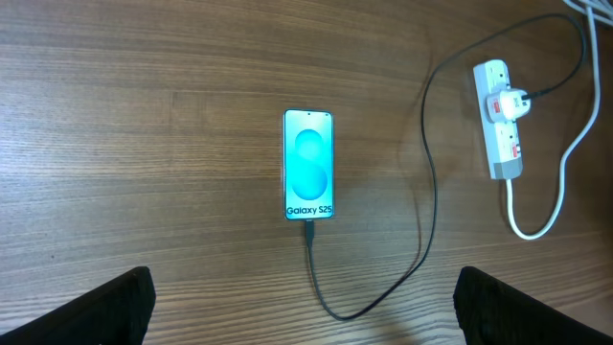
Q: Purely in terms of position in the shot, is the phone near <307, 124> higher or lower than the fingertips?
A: higher
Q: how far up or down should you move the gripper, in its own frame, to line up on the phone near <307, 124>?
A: down: 0.053 m
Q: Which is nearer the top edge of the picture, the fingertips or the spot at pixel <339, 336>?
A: the fingertips
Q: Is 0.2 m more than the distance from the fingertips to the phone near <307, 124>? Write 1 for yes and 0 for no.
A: 0
